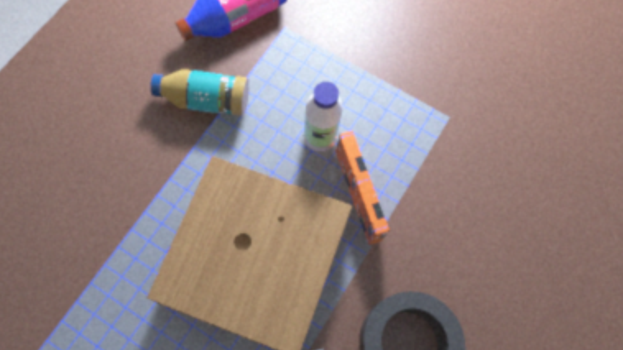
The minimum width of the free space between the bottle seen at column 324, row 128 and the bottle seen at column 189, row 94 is 8.5 centimetres.
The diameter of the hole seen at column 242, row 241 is 2.1 centimetres.
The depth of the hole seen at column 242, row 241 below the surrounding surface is 1.0 centimetres.
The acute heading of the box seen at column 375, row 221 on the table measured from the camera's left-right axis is 72 deg.
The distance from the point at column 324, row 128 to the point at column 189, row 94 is 18.8 centimetres.
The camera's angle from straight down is 20 deg.
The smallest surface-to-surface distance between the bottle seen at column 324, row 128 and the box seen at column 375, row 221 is 0.8 centimetres.
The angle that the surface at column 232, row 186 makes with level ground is 0 deg.
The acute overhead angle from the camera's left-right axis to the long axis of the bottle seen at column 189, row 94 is 7 deg.
